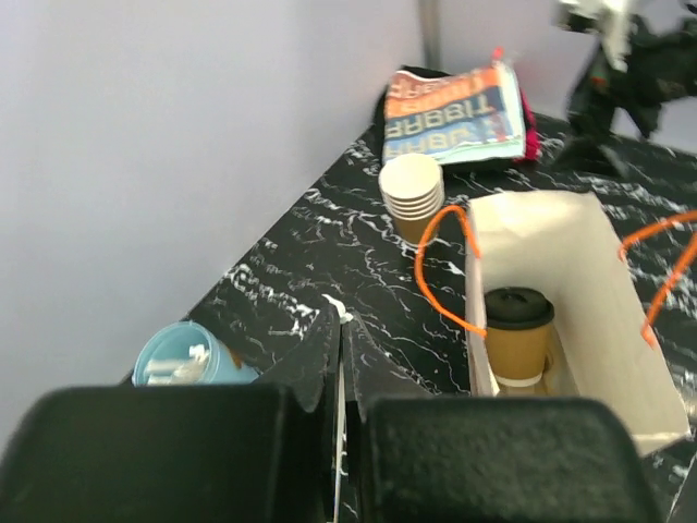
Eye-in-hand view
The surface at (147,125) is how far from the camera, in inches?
Somewhere near 21.8 inches.
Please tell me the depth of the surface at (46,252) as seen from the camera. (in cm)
52.3 centimetres from the camera.
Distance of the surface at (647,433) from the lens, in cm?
It's 3.2 centimetres away.
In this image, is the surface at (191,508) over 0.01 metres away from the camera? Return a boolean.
true
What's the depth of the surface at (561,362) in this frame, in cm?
I'd estimate 51.8 centimetres.
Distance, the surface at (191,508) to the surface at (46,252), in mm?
Approximately 611 millimetres.
